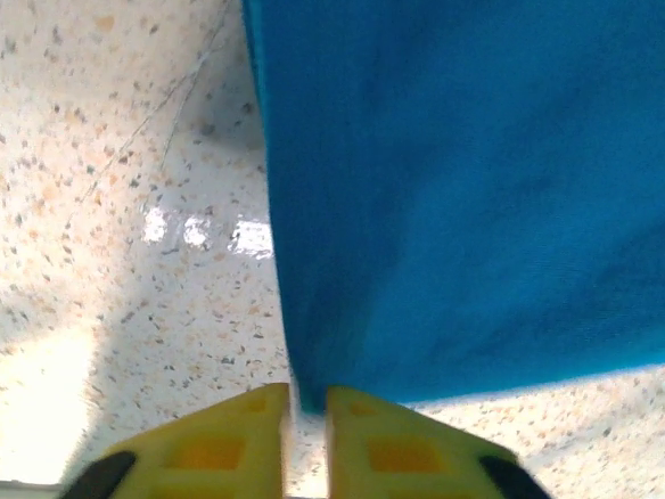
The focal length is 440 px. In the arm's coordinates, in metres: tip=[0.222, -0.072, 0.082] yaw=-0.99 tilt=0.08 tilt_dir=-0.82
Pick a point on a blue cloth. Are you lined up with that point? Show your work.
Blue cloth: at (466, 123)
Going straight down, the gripper lands at: (291, 250)
Gap right in the picture ~ 0.046 m
Gap up in the picture ~ 0.049 m
Picture right, in the arm's axes = (cos(yaw), sin(yaw)) = (cos(-0.99), sin(-0.99)) = (0.549, -0.836)
Picture up, in the arm's axes = (-sin(yaw), cos(yaw)) = (0.836, 0.549)
Move = gap right * picture right + gap up * picture up = 0.046 * (0.549, -0.836) + 0.049 * (0.836, 0.549) = (0.066, -0.012) m
New position = tip + move = (0.222, -0.072) + (0.066, -0.012) = (0.288, -0.084) m
Distance to move = sqrt(0.066**2 + (-0.012)**2) = 0.067 m
Lined up (within 0.02 m)? 0.067 >= 0.02, so no
